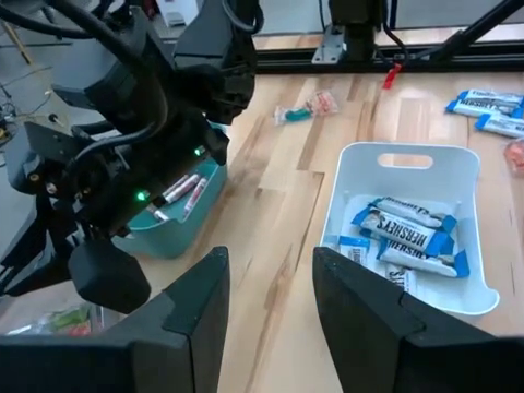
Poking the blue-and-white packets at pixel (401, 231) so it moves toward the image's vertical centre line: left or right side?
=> right
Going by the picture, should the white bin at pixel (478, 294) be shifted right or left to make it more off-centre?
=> right
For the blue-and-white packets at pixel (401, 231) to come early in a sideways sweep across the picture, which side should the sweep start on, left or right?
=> right
